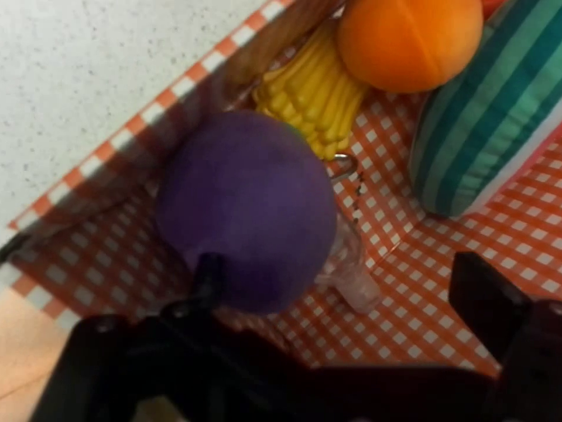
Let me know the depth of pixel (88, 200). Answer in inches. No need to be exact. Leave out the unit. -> 5
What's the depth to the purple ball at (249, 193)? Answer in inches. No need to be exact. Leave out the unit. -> 6
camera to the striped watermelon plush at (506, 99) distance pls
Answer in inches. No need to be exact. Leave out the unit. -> 7
